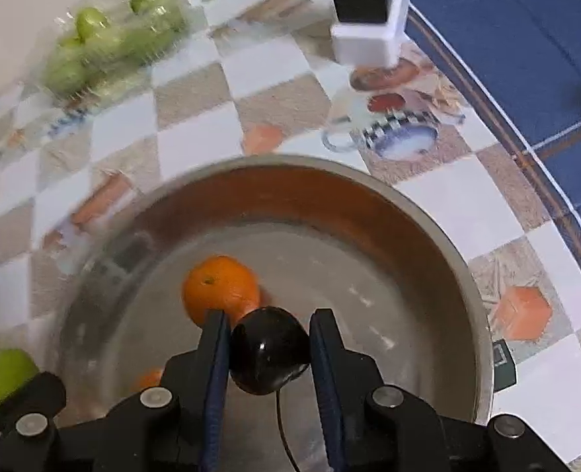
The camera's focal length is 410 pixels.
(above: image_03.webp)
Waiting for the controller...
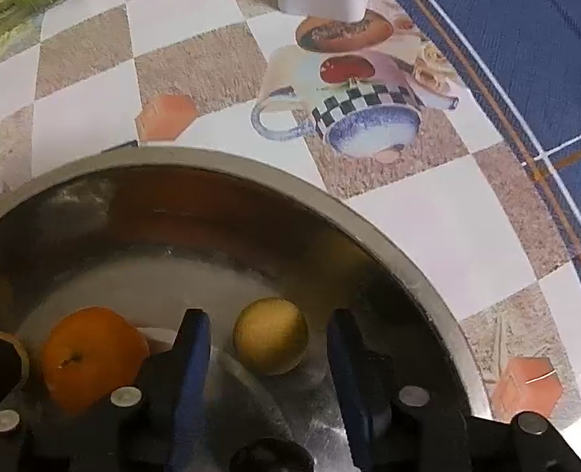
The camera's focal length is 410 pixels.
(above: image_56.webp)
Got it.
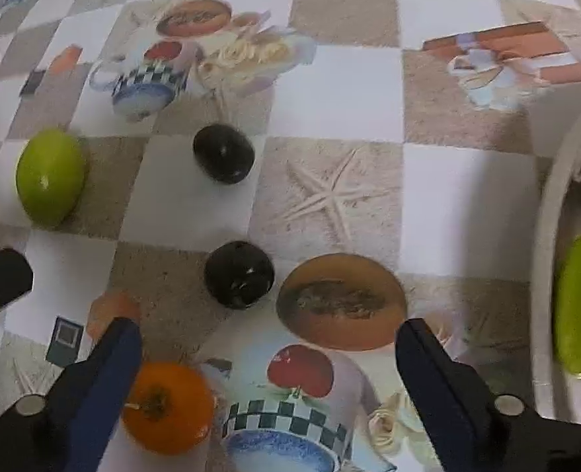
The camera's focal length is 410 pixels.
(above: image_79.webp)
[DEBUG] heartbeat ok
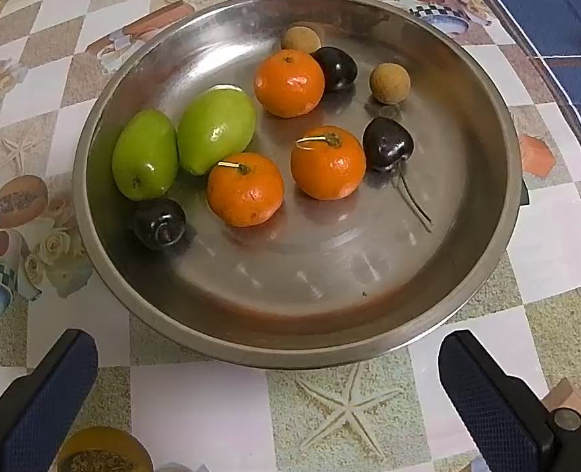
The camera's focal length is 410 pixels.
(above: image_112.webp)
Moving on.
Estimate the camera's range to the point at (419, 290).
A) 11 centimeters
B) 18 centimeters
B
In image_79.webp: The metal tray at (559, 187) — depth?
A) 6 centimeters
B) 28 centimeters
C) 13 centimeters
C
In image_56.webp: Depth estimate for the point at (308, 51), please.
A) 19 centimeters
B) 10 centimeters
A
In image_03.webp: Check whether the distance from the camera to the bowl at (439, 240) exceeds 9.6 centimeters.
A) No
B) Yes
B
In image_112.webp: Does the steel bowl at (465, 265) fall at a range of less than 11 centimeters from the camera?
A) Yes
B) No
B
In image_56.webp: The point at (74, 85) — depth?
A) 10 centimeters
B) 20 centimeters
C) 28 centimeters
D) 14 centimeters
B
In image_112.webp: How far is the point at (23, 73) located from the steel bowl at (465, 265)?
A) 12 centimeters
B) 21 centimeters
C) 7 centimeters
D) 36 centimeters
D
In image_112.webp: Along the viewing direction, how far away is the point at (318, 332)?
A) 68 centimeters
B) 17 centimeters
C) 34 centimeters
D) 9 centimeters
B
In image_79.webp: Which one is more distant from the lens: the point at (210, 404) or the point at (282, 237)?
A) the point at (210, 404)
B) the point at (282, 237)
B
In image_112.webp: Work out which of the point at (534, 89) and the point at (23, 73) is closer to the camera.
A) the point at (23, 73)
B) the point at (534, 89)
B
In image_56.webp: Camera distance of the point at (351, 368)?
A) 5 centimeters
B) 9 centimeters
B
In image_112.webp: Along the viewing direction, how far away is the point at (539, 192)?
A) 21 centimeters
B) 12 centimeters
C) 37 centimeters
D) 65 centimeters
A
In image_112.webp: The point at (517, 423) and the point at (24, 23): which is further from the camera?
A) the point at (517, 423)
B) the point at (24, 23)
B
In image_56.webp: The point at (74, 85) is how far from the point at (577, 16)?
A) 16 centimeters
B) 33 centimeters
B
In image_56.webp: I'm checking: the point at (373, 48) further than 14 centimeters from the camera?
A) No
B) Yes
B
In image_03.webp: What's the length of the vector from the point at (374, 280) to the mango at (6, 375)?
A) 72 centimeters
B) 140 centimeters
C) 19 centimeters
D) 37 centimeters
C
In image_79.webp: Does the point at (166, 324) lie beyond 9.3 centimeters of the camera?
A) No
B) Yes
B
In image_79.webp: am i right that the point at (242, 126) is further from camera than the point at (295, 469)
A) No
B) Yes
B
